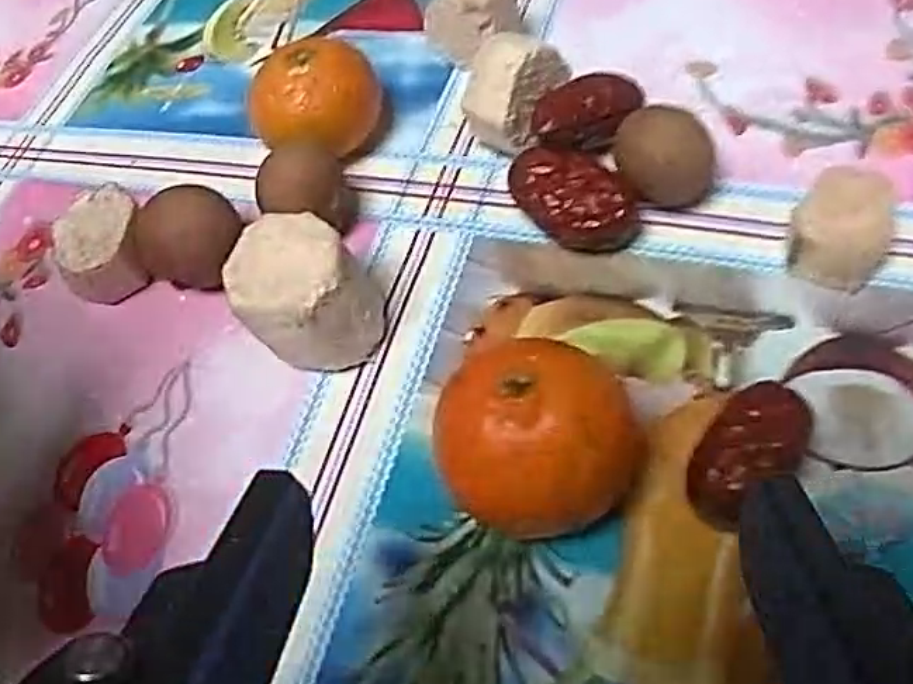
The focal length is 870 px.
> If the robot exchanged the positions of the orange seen at (x=539, y=442) and the red date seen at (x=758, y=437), would the orange seen at (x=539, y=442) appear on the right or left of the red date?
right
> Which appears later when sweeping across the photo from left to right, the red date or the orange seen at (x=539, y=442)?
the red date
